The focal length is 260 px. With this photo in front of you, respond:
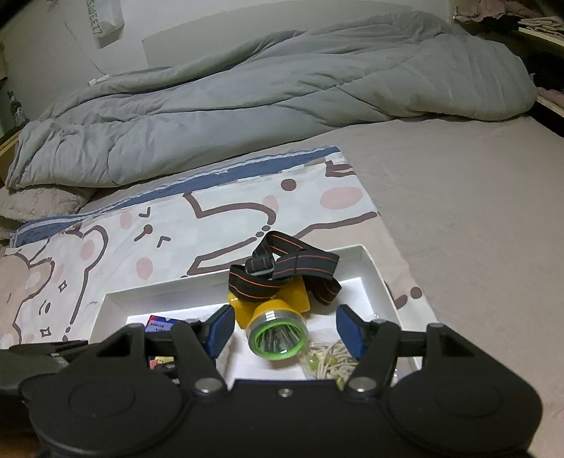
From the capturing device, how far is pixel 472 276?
0.857 feet

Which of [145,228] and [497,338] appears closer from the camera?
[497,338]

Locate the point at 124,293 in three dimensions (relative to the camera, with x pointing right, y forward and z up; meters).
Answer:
(-0.195, 0.268, -0.057)

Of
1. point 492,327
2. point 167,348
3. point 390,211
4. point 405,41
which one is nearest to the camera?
point 167,348

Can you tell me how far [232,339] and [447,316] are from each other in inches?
9.03

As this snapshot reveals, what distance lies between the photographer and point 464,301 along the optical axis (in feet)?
0.80

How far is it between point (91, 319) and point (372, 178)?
1.664 ft

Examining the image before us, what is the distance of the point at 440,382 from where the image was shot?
5.0cm

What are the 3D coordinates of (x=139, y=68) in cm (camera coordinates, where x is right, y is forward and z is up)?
(-62.7, 79.0, 74.8)

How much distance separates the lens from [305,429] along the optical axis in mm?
42

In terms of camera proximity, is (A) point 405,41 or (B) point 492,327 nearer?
(B) point 492,327

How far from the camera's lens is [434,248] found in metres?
0.30

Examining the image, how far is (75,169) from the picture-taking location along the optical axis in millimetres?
503

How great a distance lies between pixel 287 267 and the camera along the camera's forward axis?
224 millimetres

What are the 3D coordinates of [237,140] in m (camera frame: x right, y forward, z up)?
(-0.112, 0.550, 0.235)

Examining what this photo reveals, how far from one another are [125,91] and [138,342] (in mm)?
938

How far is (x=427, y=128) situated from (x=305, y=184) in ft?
1.30

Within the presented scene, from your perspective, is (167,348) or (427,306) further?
(427,306)

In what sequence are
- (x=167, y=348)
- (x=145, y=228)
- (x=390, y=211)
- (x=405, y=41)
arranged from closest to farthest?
1. (x=167, y=348)
2. (x=390, y=211)
3. (x=145, y=228)
4. (x=405, y=41)

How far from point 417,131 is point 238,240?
1.627 feet

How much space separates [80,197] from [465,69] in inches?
46.94

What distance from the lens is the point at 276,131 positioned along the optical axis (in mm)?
555

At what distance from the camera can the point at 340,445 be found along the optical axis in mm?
38
